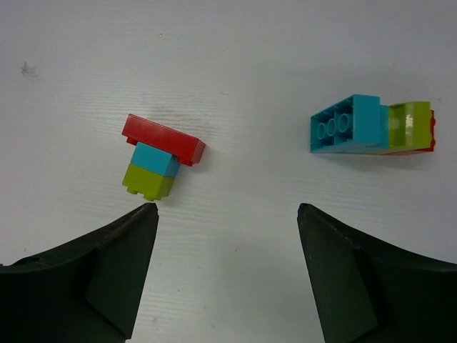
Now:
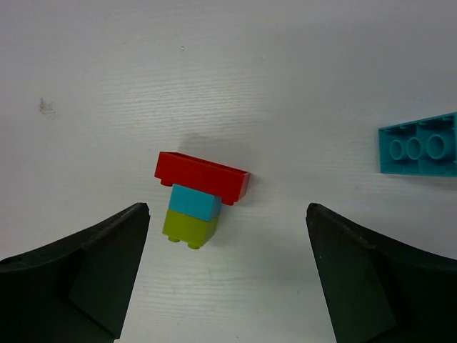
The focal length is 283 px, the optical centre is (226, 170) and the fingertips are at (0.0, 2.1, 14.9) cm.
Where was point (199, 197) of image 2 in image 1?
[158, 155]
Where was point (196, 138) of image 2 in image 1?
[163, 111]
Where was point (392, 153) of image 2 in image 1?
[318, 134]
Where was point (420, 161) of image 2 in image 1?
[335, 137]
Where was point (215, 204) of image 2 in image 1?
[172, 162]
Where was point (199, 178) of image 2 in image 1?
[161, 138]
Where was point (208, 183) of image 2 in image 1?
[168, 143]
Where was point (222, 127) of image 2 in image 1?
[186, 104]
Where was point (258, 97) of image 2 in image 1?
[218, 82]
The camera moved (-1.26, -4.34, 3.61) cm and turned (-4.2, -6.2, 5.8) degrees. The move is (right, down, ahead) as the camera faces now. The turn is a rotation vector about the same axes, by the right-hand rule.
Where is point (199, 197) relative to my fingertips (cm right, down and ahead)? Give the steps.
Match in image 1: (158, 155)
Lens distortion: small
Without the rotation = (158, 155) rotated by (4.2, 6.2, -5.8) degrees = (187, 140)
Shift in y = 140 − 197 = -57 px
Pixels from centre = 140 − 170 = -30 px
Depth = (focal length × move down − pixels from centre × move ahead) / shift = (283 × (-4.34) − (-30) × 3.61) / (-57) = (-1228.22 − (-108.3)) / (-57) = -1119.92 / (-57) = 19.6 cm
Right of the camera = (x − centre x) × depth / focal length = (199 − 226) × 19.6 / 283 = -1.9 cm
Down from the camera = (y − centre y) × depth / focal length = (197 − 170) × 19.6 / 283 = 1.9 cm
From the fingertips = (right, down, depth) − fingertips = (-1.9, 1.9, 19.6) − (0.0, 2.1, 14.9) = (-1.9, -0.2, 4.7) cm
Between the fingers? no
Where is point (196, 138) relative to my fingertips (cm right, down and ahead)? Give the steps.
Match in image 1: (163, 111)
Lens distortion: small
Without the rotation = (163, 111) rotated by (4.2, 6.2, -5.8) degrees = (187, 96)
Shift in y = 96 − 138 = -42 px
Pixels from centre = 96 − 170 = -74 px
Depth = (focal length × move down − pixels from centre × move ahead) / shift = (283 × (-4.34) − (-74) × 3.61) / (-42) = (-1228.22 − (-267.14)) / (-42) = -961.08 / (-42) = 22.9 cm
Right of the camera = (x − centre x) × depth / focal length = (196 − 226) × 22.9 / 283 = -2.4 cm
Down from the camera = (y − centre y) × depth / focal length = (138 − 170) × 22.9 / 283 = -2.6 cm
From the fingertips = (right, down, depth) − fingertips = (-2.4, -2.6, 22.9) − (0.0, 2.1, 14.9) = (-2.4, -4.7, 8.0) cm
Between the fingers? no
